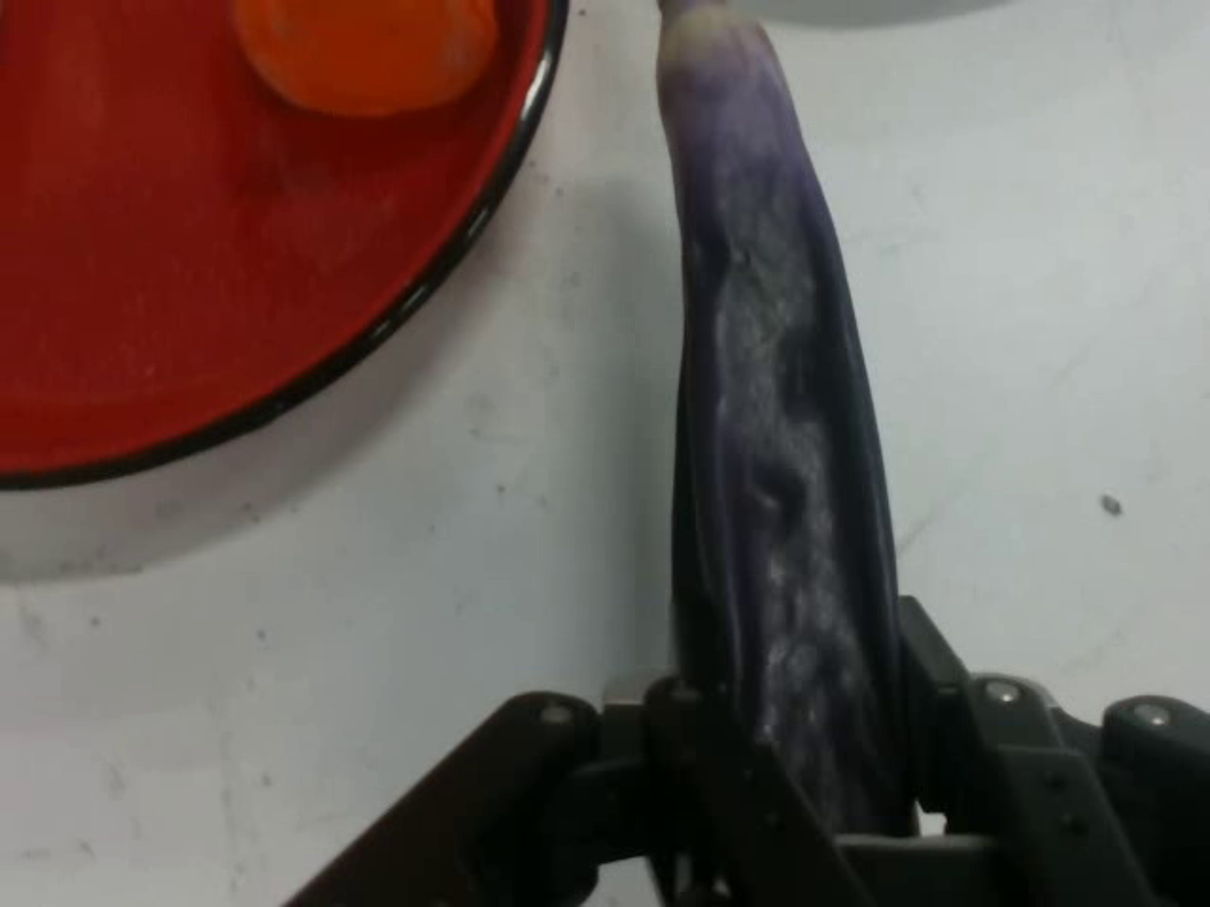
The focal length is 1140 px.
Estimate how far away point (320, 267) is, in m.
0.286
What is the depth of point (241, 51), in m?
0.302
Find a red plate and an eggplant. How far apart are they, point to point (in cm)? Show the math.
Red plate: at (216, 244), depth ≈ 29.1 cm
Eggplant: at (783, 547), depth ≈ 16.9 cm
Gap across the image ≈ 14.1 cm
Depth gap = 29.1 - 16.9 = 12.2 cm
Total distance = sqrt(gap across the image^2 + depth gap^2) = sqrt(14.1^2 + 12.2^2) = 18.6 cm
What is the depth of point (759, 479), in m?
0.173
